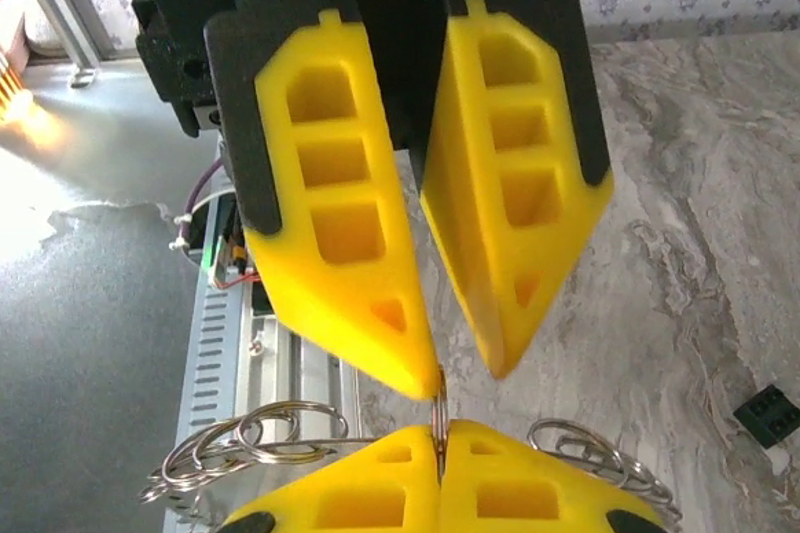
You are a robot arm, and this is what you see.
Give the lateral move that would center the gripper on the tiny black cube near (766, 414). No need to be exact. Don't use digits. Right twenty-four centimetres
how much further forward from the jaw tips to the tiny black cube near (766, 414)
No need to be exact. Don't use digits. Twenty-two centimetres
